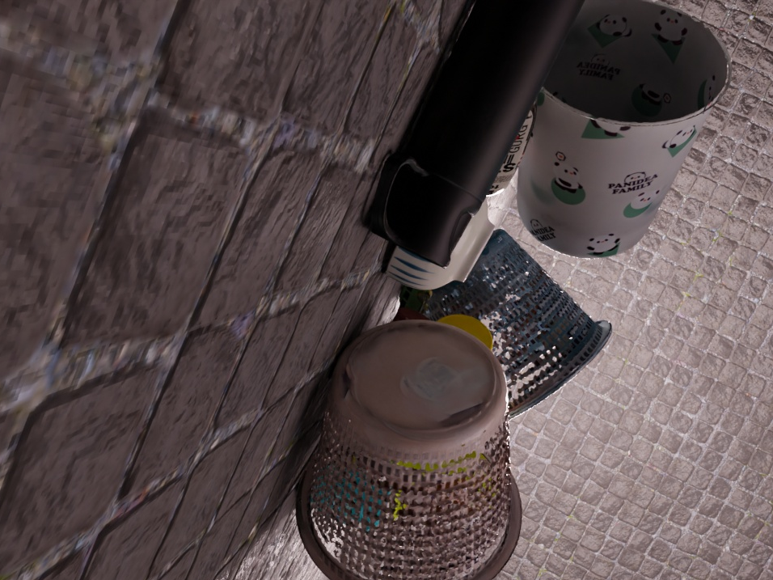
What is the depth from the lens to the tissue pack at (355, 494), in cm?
83.1
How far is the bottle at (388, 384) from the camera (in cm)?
84.7
